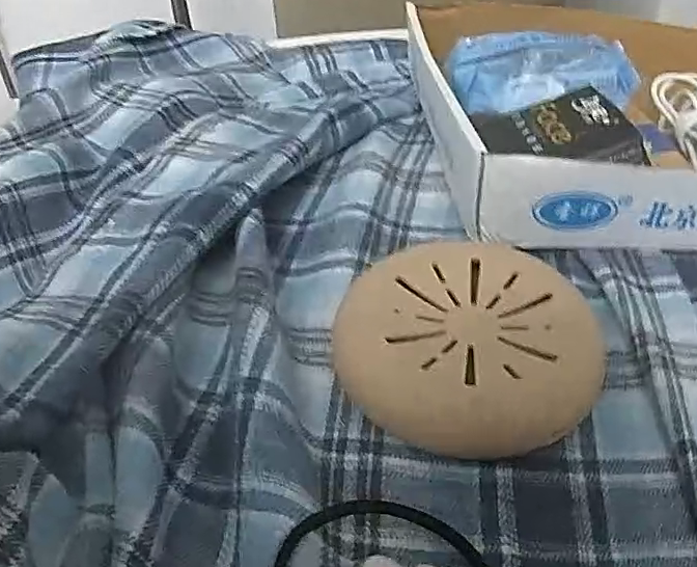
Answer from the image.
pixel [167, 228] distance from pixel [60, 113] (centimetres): 13.5
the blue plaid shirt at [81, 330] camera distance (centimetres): 19.2
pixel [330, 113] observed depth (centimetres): 29.1
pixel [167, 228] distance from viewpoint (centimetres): 22.0
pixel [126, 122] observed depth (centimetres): 29.9
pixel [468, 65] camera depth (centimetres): 27.4
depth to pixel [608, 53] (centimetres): 26.0
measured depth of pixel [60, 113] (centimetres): 29.8
